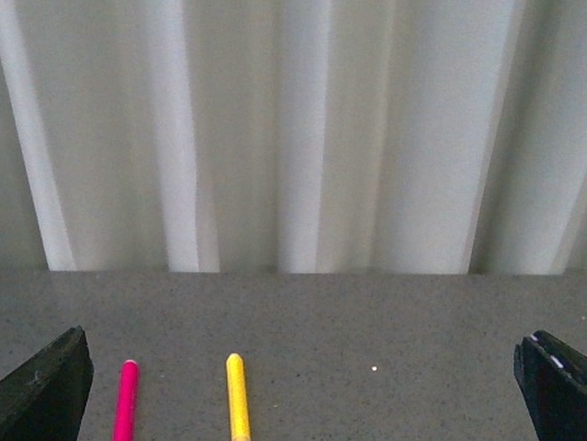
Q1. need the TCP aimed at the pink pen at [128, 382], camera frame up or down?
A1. Down

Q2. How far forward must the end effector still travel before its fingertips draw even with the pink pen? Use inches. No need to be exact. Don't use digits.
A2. Ten inches

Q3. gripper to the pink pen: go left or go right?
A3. Left

